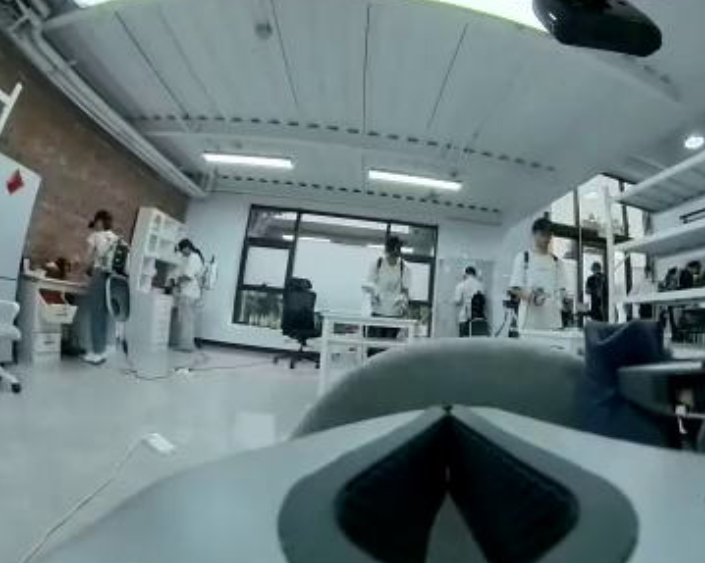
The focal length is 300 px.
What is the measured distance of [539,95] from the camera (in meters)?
2.01

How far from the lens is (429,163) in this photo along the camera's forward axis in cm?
366.6

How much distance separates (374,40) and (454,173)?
2.32m

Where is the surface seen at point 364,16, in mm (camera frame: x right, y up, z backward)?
(-39, 1918, -1727)

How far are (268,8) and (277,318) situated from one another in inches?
161.81

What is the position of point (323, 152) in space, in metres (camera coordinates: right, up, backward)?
(-0.456, 1.741, -3.899)

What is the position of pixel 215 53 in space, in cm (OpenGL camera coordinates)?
(-138.7, 200.5, -230.5)

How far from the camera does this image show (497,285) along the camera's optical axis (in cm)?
477.1

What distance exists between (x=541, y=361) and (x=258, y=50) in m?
3.07

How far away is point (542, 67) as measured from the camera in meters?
1.70

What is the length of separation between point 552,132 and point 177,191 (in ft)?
18.43

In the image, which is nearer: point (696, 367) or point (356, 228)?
point (696, 367)

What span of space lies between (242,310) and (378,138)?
3.40 meters

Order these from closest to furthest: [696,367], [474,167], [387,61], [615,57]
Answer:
[696,367] → [615,57] → [387,61] → [474,167]

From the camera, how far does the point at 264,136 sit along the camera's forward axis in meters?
3.37

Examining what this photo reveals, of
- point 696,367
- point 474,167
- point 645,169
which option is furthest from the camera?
point 645,169

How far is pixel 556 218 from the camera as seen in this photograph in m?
5.15

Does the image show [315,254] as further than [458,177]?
Yes

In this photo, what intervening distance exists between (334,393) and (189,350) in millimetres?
4797

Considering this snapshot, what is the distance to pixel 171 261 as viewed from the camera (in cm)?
467.6

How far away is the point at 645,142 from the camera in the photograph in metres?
2.00

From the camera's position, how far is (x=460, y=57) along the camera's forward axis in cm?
189.2

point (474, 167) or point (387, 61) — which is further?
point (474, 167)
